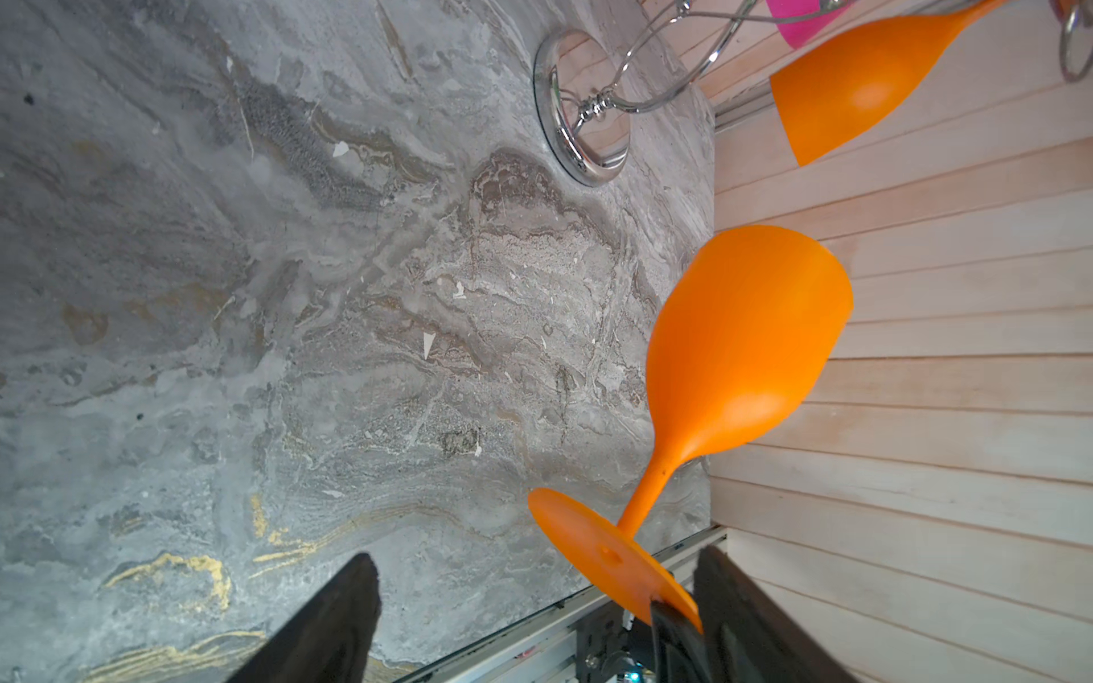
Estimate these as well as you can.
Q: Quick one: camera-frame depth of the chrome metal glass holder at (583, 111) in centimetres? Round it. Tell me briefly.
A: Roughly 40 cm.
